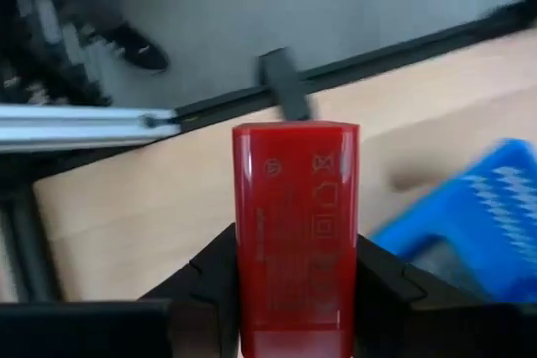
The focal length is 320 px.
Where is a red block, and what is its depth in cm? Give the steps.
Location: (295, 159)
Opposite edges: (238, 239), (355, 239)
Size in the image = 355 - 238 = 117 px
Physical size ~ 2.5 cm
Distance = focal length * physical size / size in the image = 320 * 2.5 / 117 = 6.8 cm
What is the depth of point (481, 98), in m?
0.25
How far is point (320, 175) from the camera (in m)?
0.07
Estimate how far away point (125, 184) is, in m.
0.23
